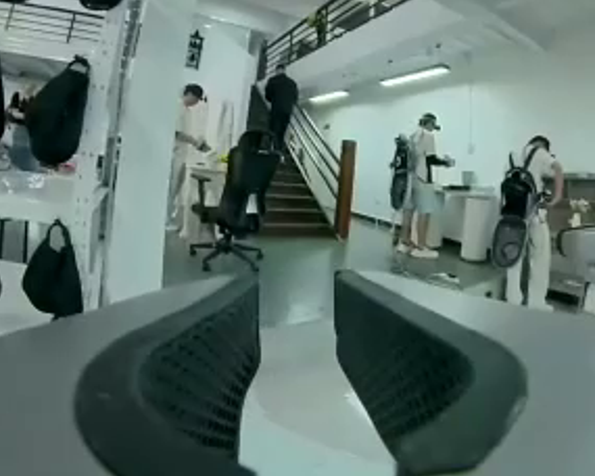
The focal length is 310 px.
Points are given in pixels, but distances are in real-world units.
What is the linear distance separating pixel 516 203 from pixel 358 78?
324.2 centimetres

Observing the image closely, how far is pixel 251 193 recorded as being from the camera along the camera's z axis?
8.034 feet

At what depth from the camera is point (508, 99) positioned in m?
3.016

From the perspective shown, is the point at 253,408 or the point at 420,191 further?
the point at 420,191

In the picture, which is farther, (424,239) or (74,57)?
(424,239)

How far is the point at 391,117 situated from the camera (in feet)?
14.980

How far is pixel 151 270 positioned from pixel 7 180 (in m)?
0.674

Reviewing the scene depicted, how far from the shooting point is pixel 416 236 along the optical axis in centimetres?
349.7

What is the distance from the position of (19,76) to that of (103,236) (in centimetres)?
78.4

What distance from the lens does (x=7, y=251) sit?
174.1 centimetres

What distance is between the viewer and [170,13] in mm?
1035

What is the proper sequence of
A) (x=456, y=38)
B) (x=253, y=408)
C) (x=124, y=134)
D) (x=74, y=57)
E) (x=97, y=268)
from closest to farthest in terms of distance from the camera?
1. (x=74, y=57)
2. (x=124, y=134)
3. (x=97, y=268)
4. (x=253, y=408)
5. (x=456, y=38)

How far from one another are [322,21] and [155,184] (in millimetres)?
4667

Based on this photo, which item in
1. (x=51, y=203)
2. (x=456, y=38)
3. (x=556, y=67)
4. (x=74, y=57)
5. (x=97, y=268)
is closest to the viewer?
(x=74, y=57)

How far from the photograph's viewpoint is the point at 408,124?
14.201 ft

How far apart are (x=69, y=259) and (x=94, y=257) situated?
590 mm

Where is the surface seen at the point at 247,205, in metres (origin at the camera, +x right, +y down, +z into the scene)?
(-0.389, -0.241, 2.458)

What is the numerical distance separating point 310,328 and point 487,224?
94.92 inches

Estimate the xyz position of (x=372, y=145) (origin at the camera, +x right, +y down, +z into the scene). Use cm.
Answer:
(126.0, -148.2, 498.8)

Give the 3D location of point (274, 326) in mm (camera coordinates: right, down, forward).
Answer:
(-125, 500, 1847)

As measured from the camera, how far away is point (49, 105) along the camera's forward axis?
0.568 meters

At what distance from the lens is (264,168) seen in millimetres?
2424

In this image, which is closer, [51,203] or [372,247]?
[51,203]
